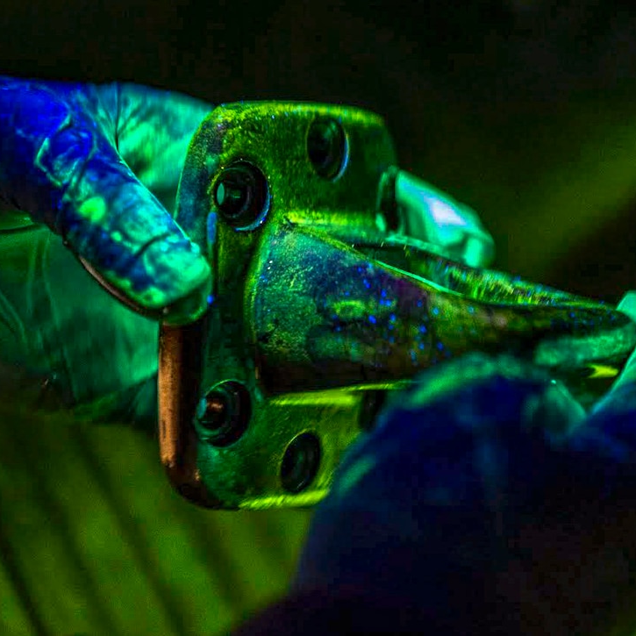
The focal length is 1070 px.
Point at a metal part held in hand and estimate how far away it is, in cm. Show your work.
Position in the image: (330, 304)
Endpoints: (162, 327), (624, 316)
Apparent size = √((624 - 162)² + (327 - 316)²) = 462 px
Real size ≈ 11.0 cm
Distance = focal length × real size / apparent size = 1070 × 11.0 / 462 = 25.5 cm
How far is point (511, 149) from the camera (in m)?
0.370
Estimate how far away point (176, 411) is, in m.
0.249
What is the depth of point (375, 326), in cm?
24.3
